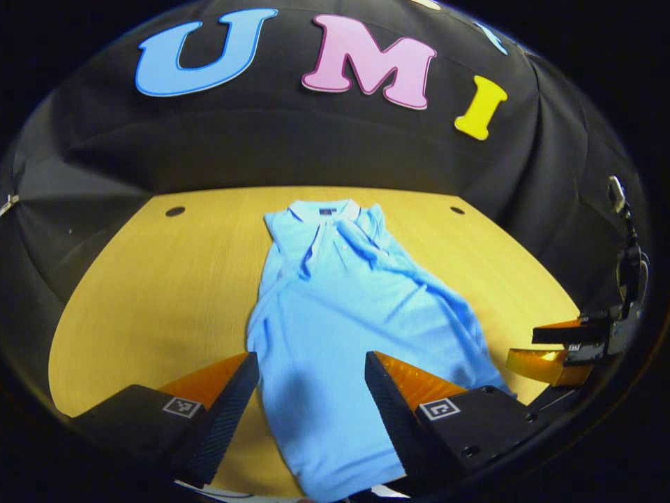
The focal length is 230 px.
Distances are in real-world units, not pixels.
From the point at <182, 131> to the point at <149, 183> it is 205 millimeters.
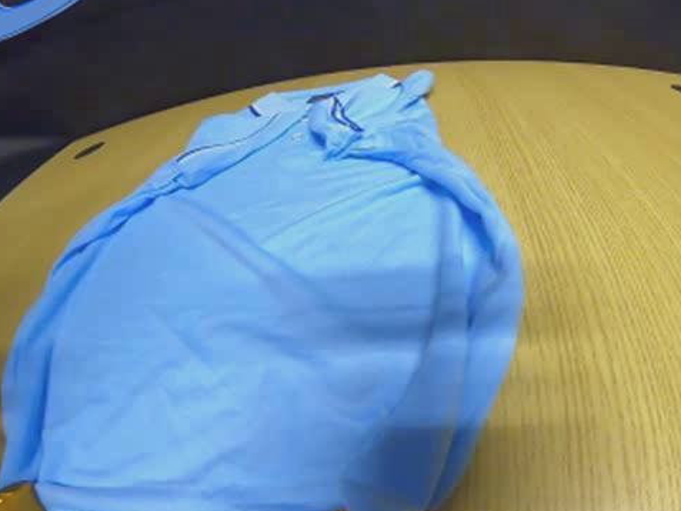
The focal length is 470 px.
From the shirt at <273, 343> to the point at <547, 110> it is 351 millimeters.
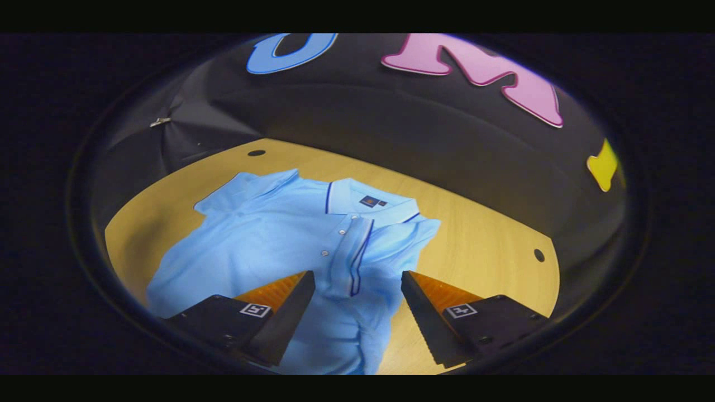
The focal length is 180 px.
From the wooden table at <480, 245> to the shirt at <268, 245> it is 382 millimeters.
